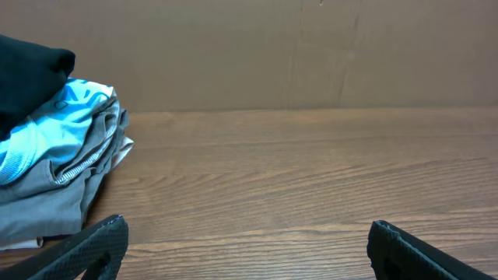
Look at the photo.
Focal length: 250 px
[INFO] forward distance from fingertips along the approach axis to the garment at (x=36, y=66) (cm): 23.1
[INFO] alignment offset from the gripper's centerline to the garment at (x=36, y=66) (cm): 25.0 to the left and 2.1 up
